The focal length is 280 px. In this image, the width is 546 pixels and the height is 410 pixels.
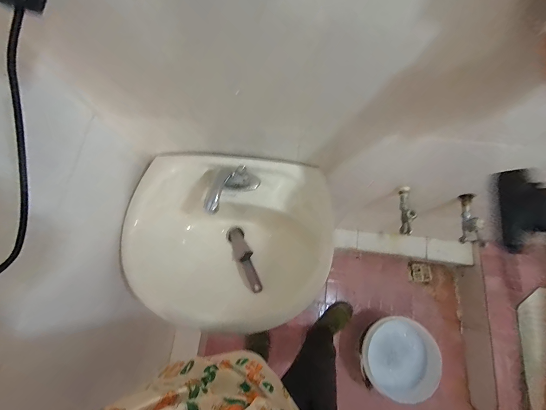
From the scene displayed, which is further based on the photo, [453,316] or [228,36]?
[453,316]

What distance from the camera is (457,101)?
1.311 ft

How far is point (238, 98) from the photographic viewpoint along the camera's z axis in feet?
1.808

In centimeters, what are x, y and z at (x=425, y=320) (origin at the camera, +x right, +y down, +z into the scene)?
(70.5, 52.9, 125.8)

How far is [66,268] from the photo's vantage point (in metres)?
0.517

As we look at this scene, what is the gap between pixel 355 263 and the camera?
4.241 feet

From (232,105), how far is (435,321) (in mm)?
1292

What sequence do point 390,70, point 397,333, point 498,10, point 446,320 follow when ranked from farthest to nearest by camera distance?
1. point 446,320
2. point 397,333
3. point 390,70
4. point 498,10

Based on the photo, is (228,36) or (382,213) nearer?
(228,36)

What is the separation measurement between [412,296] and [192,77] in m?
1.304

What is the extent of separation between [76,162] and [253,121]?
1.121ft

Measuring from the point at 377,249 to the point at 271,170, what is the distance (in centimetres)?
81.0

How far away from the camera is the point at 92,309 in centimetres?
58.8

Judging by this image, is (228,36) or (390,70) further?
(228,36)

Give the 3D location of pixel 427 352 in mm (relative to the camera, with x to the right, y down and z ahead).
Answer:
(577, 549, 1020)

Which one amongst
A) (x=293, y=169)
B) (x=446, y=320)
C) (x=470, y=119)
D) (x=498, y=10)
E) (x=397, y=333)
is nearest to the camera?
(x=498, y=10)

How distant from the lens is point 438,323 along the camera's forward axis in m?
1.232

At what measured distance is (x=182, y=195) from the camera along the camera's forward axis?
0.665m

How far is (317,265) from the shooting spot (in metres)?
0.602

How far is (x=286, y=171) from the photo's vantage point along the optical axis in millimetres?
639

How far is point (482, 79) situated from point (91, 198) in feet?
2.228

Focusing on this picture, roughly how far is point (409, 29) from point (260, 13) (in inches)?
9.30

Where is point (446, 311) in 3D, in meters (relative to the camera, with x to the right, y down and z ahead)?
(0.790, 0.483, 1.242)
